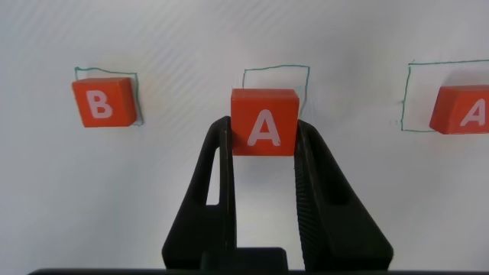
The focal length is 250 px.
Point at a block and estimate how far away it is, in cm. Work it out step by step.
Pixel: (264, 121)
Endpoints: (231, 122), (296, 122)
Size in the image = 296 - 231 = 65 px
Physical size ≈ 3.0 cm
Distance = focal length × physical size / size in the image = 250 × 3.0 / 65 = 11.5 cm
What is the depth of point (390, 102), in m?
0.166
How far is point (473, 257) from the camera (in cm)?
22.4
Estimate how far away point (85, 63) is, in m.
0.156
